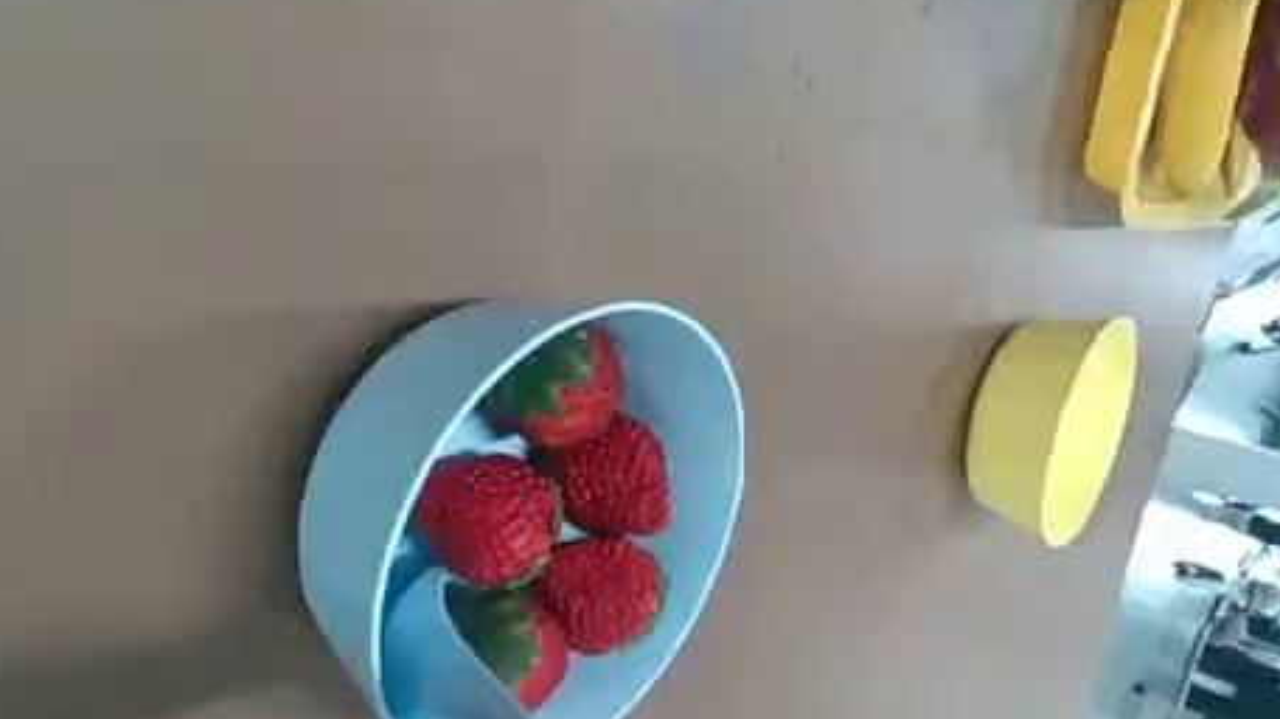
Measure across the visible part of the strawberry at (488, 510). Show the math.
Real size ≈ 3.0 cm
Edge pixels: (488, 456), (488, 588)
Apparent size = 588 − 456 = 132 px
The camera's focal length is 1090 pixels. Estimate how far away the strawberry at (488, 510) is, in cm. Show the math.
Distance from the camera = focal length × real size ÷ apparent size = 1090 × 3.0 ÷ 132 = 24.8 cm
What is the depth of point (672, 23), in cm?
29.0
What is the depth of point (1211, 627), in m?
5.254
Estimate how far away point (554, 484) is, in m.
0.261
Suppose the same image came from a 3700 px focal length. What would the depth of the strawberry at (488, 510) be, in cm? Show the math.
Distance from the camera = focal length × real size ÷ apparent size = 3700 × 3.0 ÷ 132 = 84.1 cm
